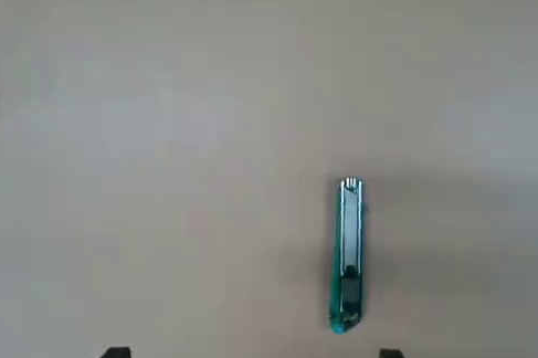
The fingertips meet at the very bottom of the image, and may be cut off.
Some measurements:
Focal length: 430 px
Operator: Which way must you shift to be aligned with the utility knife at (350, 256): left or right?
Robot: Going by the photo, right.
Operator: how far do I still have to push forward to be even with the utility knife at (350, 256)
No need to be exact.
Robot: 30 cm forward.
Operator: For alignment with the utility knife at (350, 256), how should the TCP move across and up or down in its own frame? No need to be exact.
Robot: You'd move 8 cm right and 3 cm down.
